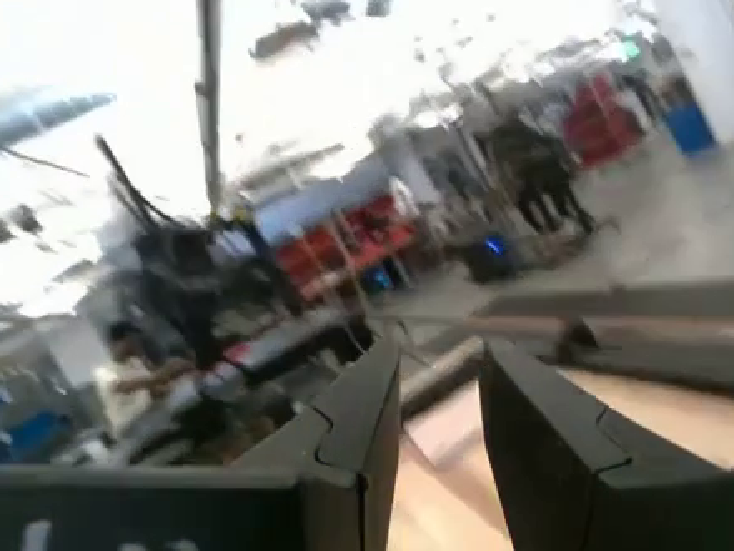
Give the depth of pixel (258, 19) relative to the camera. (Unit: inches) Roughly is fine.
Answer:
146 inches
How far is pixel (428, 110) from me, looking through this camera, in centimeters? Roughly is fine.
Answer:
494 centimeters
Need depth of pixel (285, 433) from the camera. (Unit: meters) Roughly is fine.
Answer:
0.07 meters
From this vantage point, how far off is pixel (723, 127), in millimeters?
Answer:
4764 millimeters
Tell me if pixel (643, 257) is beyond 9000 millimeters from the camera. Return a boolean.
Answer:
False
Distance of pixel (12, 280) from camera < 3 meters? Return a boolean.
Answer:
False
